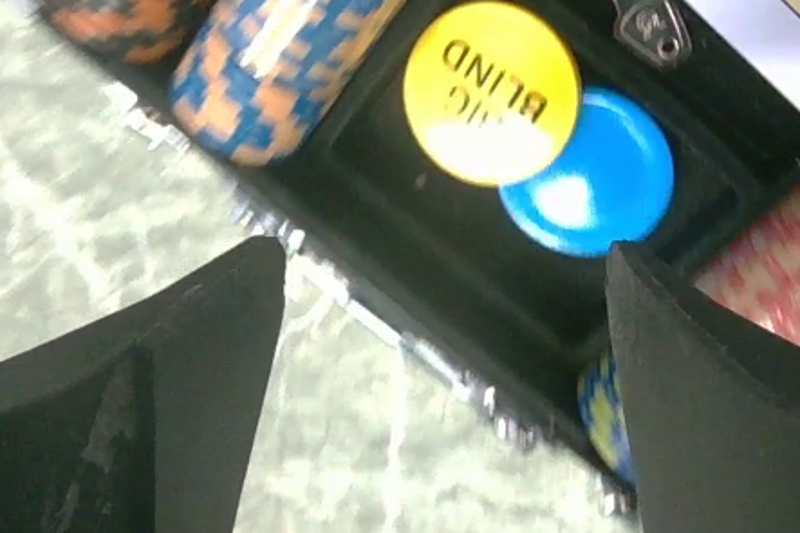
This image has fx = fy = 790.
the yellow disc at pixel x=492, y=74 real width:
0.050 meters
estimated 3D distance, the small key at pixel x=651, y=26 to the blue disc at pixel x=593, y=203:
0.052 meters
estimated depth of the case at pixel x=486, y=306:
0.227 meters
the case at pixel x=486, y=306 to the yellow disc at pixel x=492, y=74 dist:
0.067 meters
